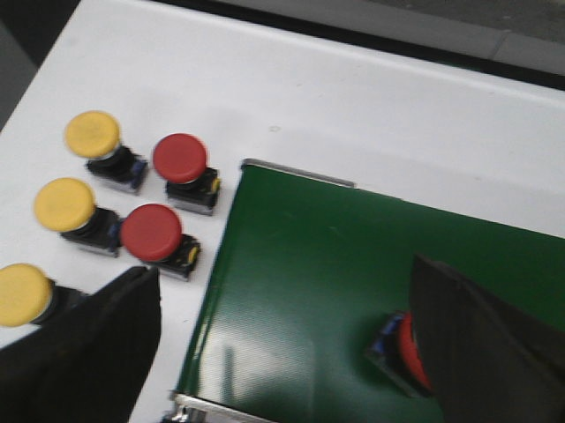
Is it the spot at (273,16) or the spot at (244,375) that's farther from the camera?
the spot at (273,16)
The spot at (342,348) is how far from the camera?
252mm
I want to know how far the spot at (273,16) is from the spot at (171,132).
162mm
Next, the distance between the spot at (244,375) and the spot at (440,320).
171mm
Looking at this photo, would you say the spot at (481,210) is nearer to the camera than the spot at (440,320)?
no
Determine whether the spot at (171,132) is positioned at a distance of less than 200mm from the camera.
no
